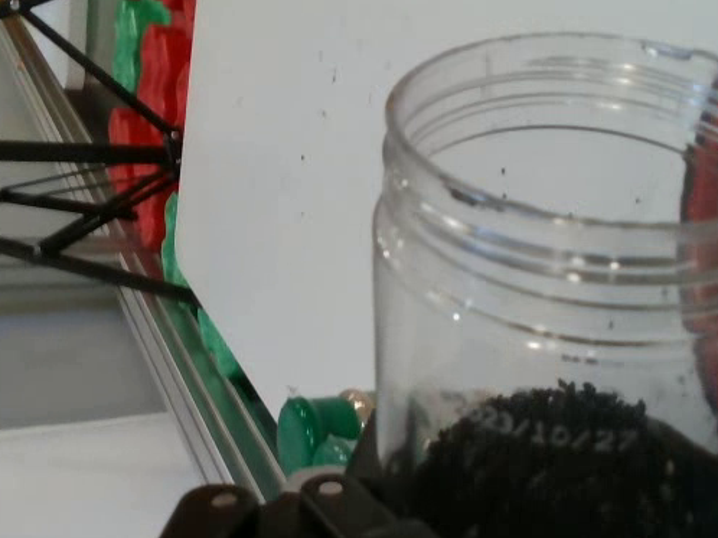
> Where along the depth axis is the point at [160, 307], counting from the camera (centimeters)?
100.1
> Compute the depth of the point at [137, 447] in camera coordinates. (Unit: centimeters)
88.4
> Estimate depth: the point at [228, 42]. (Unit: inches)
26.9
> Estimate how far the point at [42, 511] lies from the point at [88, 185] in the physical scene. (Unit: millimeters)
577
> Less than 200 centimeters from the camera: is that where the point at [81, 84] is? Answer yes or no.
yes
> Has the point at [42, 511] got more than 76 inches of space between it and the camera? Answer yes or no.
no
